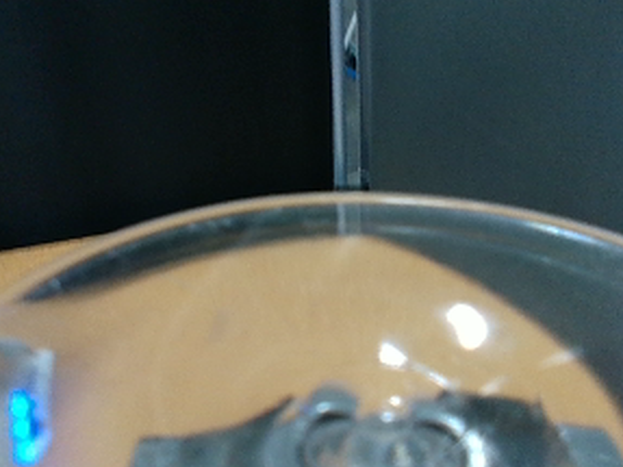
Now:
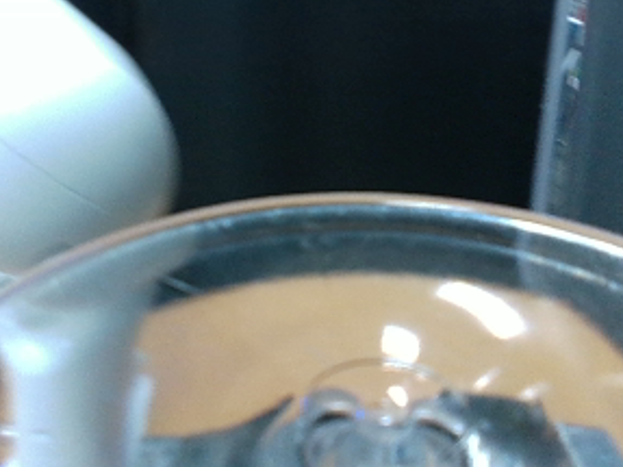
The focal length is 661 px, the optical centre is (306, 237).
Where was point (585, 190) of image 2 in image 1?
[370, 50]
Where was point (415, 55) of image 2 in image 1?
out of view
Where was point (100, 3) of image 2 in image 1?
out of view
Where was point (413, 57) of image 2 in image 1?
out of view
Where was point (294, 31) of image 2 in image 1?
out of view
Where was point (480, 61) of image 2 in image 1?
out of view
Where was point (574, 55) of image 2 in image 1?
out of view
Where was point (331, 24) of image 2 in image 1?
out of view
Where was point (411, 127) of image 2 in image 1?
[192, 3]
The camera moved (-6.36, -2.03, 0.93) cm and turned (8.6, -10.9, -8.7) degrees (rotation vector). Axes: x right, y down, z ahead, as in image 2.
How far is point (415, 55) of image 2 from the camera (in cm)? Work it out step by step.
In image 1: out of view, so can't triangulate
Depth ≈ 66.7 cm
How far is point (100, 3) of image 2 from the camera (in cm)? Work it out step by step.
In image 1: out of view, so can't triangulate
Depth ≈ 61.4 cm
